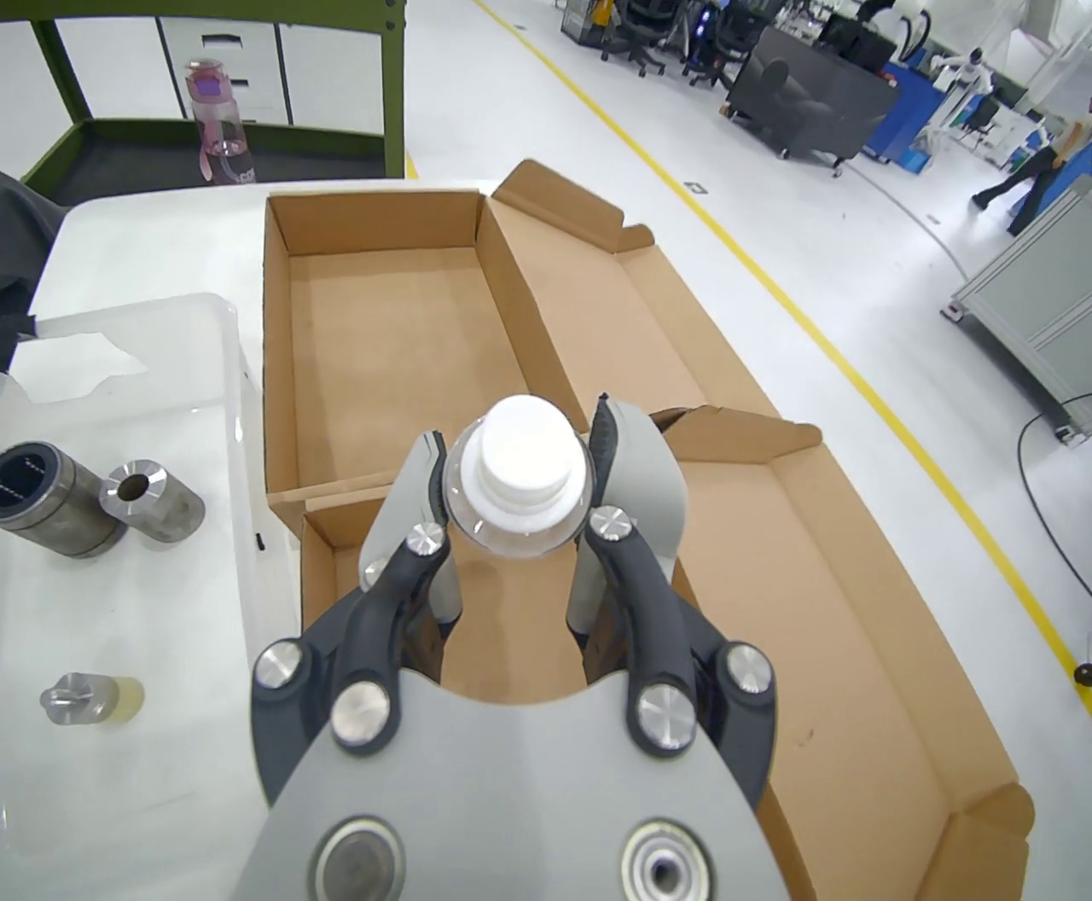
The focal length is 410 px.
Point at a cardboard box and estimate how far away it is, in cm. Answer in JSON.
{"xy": [792, 615], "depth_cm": 29.3}
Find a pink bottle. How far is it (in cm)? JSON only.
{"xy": [223, 128], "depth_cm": 67.2}
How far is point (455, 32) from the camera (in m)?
2.81
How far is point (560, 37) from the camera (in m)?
3.35
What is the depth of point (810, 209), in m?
2.40
